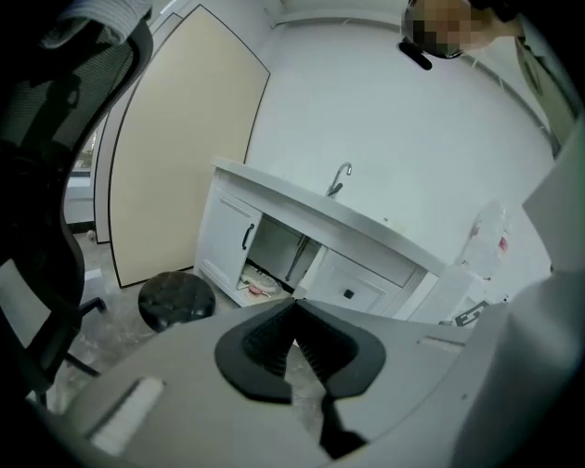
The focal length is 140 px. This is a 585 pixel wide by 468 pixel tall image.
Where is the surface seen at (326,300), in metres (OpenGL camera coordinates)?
(0.127, -0.251, -0.492)

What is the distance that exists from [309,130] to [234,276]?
104.3 centimetres

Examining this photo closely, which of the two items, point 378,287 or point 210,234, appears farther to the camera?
point 210,234

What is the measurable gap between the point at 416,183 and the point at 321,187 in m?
0.60

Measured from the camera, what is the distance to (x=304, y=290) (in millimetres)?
512

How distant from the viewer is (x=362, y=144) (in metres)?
0.74

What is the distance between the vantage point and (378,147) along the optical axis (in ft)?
2.30

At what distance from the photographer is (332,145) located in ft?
2.66

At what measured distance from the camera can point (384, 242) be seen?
0.35 meters

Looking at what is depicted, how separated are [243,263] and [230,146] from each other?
88.0 centimetres

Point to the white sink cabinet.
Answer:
[302, 242]

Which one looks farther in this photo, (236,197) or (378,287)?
(236,197)

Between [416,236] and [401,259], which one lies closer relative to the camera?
[401,259]

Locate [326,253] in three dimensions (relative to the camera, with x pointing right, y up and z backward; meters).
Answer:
(0.115, -0.068, -0.467)

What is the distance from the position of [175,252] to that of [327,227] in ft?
3.06

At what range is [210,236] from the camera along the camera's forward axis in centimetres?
66.7

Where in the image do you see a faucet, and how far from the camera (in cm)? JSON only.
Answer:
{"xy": [336, 188], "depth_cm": 74.3}

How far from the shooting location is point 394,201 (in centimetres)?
72.0

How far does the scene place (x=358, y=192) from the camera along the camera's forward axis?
79.5cm
